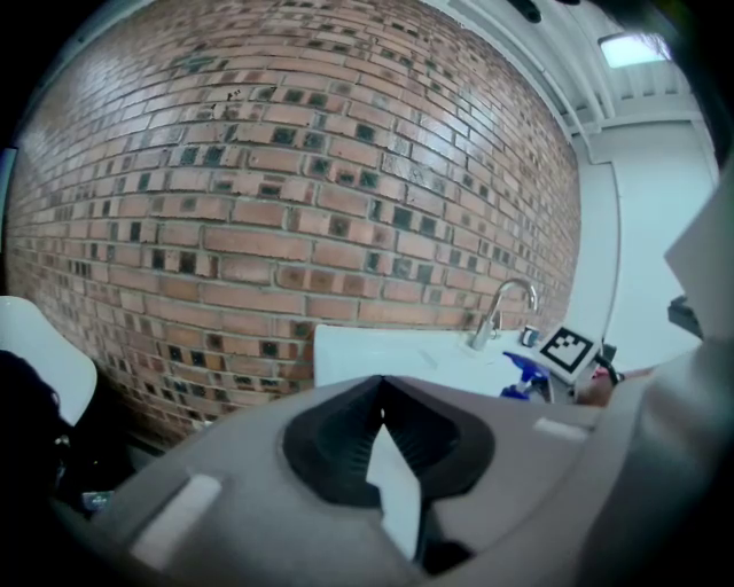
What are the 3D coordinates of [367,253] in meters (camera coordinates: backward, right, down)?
(-0.393, -0.018, -0.085)

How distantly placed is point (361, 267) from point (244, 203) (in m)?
0.292

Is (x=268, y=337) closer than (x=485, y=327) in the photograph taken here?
Yes

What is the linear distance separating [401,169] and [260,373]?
623mm

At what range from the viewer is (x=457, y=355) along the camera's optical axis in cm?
45.7

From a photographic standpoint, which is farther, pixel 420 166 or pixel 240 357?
pixel 420 166

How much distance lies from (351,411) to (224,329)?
42.3 cm

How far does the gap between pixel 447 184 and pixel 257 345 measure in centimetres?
64.9

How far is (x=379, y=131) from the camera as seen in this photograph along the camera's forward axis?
32.9cm

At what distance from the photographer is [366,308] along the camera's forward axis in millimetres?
423

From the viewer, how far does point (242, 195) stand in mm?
278

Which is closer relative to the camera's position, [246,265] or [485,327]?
[246,265]

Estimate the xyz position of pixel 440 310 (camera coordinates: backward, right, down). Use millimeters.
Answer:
(-501, 198, 59)

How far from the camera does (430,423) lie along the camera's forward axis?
63 mm

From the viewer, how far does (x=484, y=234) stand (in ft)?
1.627

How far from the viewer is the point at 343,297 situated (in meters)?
0.399

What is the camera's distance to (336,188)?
337 mm

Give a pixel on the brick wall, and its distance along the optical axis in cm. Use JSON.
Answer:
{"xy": [287, 173], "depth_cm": 29.7}
